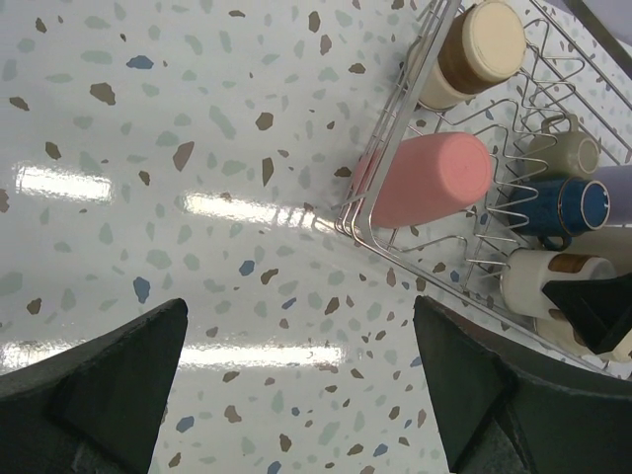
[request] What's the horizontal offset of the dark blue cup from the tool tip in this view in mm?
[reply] 257 mm to the right.
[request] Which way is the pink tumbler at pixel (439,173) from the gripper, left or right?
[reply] Right.
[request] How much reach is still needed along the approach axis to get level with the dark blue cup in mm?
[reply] 197 mm.
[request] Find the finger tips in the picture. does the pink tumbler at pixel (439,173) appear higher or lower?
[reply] Higher.
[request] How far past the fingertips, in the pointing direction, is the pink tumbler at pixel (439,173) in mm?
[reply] 134 mm.
